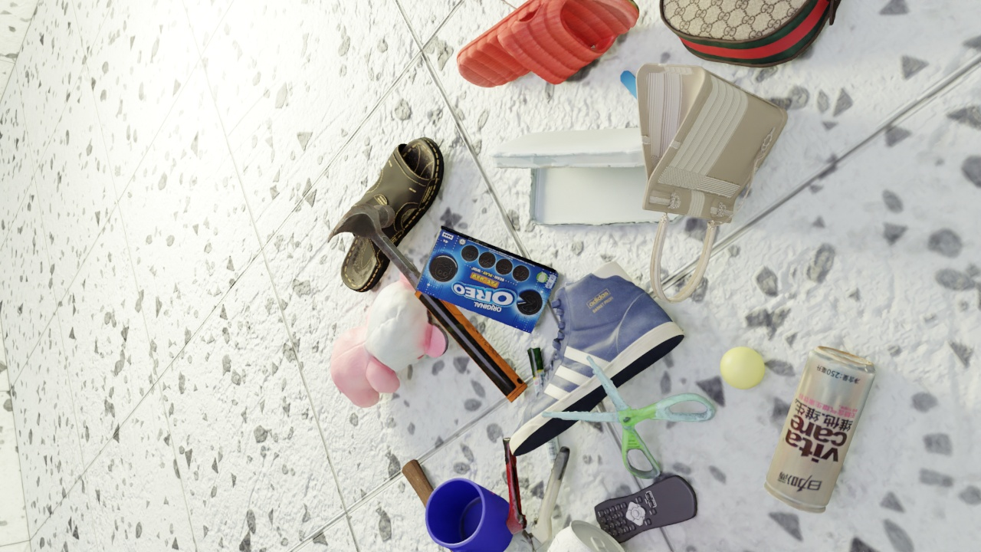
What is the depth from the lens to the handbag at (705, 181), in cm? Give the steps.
Opposite edges: (681, 64), (681, 301)
Actual size across the view ≈ 21.4 cm
Apparent size = 301 − 64 = 237 px
Focal length ≈ 700 px
Distance = focal length × actual size ÷ apparent size = 700 × 21.4 ÷ 237 = 63.2 cm
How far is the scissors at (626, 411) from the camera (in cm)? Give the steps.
Opposite edges: (541, 415), (715, 408)
Actual size across the view ≈ 17.4 cm
Apparent size = √((715 − 541)² + (415 − 408)²) = 174 px
Distance = focal length × actual size ÷ apparent size = 700 × 17.4 ÷ 174 = 70.0 cm
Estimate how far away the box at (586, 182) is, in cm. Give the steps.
Opposite edges: (494, 163), (643, 156)
Actual size across the view ≈ 16.5 cm
Apparent size = √((643 − 494)² + (163 − 156)²) = 149 px
Distance = focal length × actual size ÷ apparent size = 700 × 16.5 ÷ 149 = 77.5 cm
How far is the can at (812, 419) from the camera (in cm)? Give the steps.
Opposite edges: (847, 352), (791, 507)
Actual size across the view ≈ 14.2 cm
Apparent size = √((847 − 791)² + (507 − 352)²) = 165 px
Distance = focal length × actual size ÷ apparent size = 700 × 14.2 ÷ 165 = 60.2 cm
